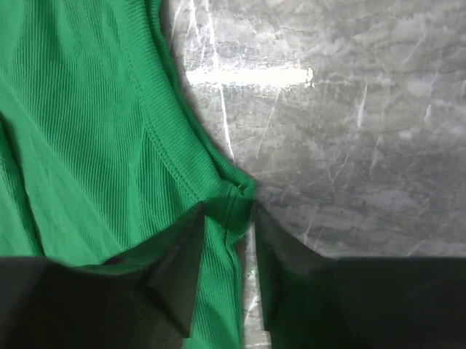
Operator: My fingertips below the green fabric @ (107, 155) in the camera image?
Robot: yes
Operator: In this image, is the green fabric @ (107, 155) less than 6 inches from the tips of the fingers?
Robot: yes
